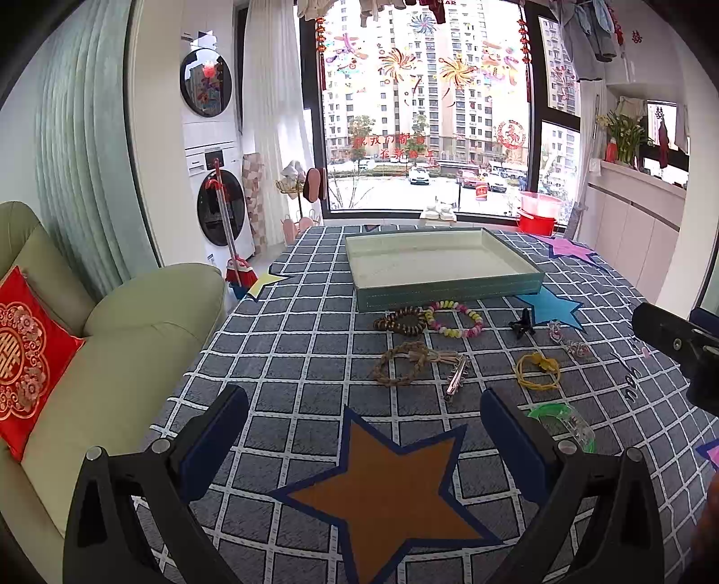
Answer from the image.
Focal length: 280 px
| measured distance the spot at pixel (x=413, y=140) to the spot at pixel (x=397, y=196) (m) | 0.5 |
| distance between the spot at pixel (x=270, y=115) and the spot at pixel (x=192, y=251) (m) | 1.4 |
| depth to the spot at pixel (x=413, y=140) (m) | 1.9 |
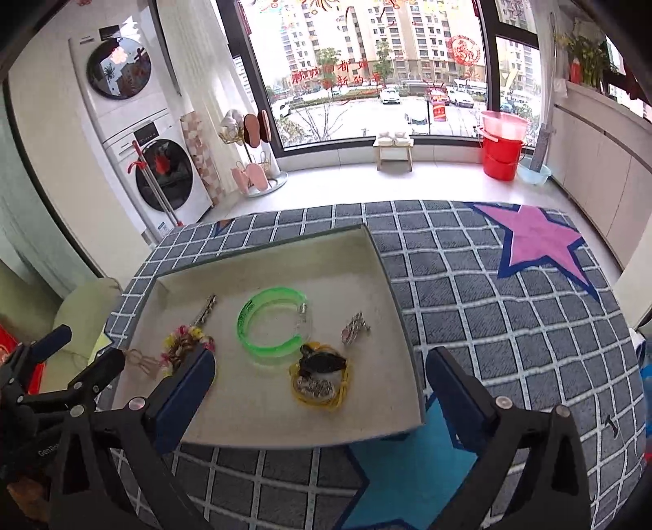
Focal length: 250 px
| measured distance the spot at pixel (x=284, y=337) to the spot at pixel (x=409, y=114) (m) | 1.9 |
| distance between the spot at pixel (x=342, y=163) and the spot at pixel (x=197, y=125) (m) | 1.1 |
| depth to the spot at pixel (x=409, y=114) (m) | 1.5 |
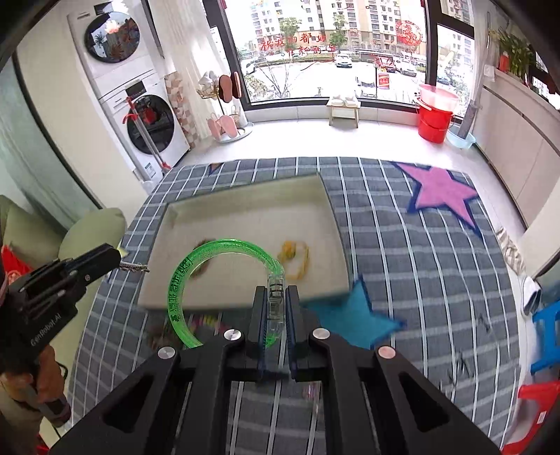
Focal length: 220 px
| measured distance the spot at pixel (x=340, y=361) to the spot at pixel (x=417, y=231) (m) | 0.3 |
| distance between the spot at pixel (x=296, y=197) and the spot at pixel (x=205, y=80) (m) | 1.6 |
| depth to the spot at pixel (x=205, y=80) (m) | 1.3 |
